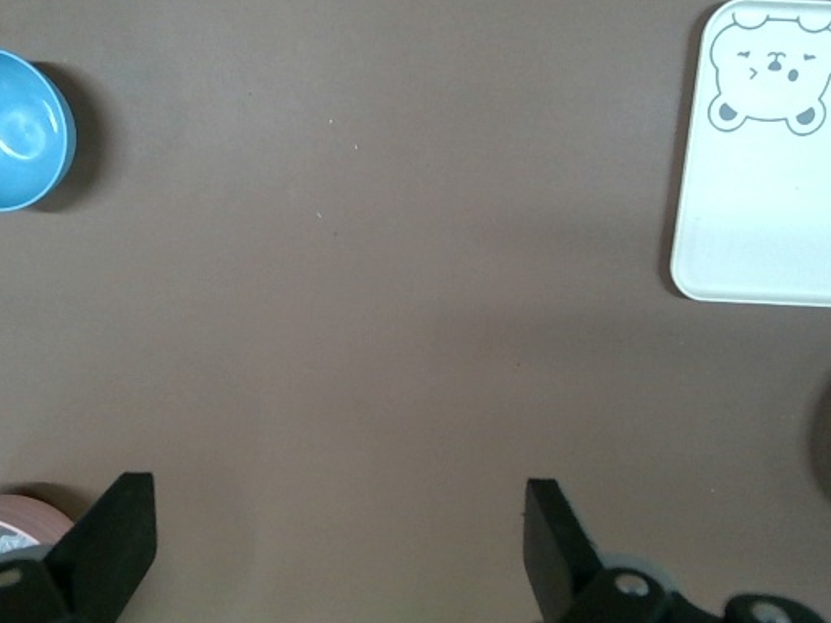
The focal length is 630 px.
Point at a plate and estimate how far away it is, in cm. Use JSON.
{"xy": [786, 218], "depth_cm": 57.5}
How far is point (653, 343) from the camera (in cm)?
60.2
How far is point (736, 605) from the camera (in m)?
0.099
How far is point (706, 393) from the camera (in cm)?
61.1
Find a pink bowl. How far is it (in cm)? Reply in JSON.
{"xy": [28, 518], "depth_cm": 58.1}
